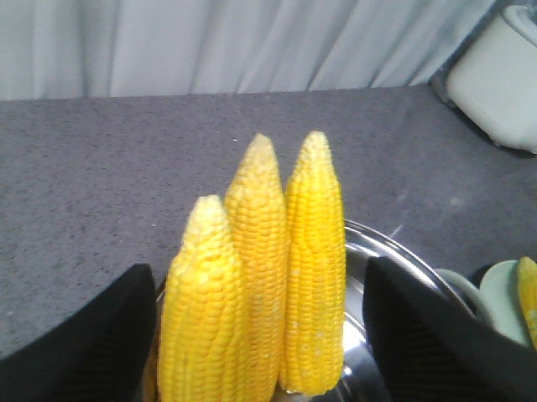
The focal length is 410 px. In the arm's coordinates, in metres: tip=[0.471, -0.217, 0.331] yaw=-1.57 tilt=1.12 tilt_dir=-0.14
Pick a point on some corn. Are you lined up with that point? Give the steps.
Corn: pixel (204, 362)
Spot straight below the gripper: (188, 396)
Error right in the picture ≈ 0.005 m
Error up in the picture ≈ 0.013 m
Picture right, in the arm's axes = (cos(yaw), sin(yaw)) = (cos(-1.57), sin(-1.57)) = (0.001, -1.000)
Picture up, in the arm's axes = (-sin(yaw), cos(yaw)) = (1.000, 0.001)
Move = error right × picture right + error up × picture up = 0.005 × (0.001, -1.000) + 0.013 × (1.000, 0.001) = (0.013, -0.005) m
Goal = tip + move = (0.471, -0.217) + (0.013, -0.005) = (0.484, -0.222) m
Distance to move = √(0.013² + (-0.005)²) = 0.014 m
Lined up (within 0.02 m)? 0.014 < 0.02, so yes
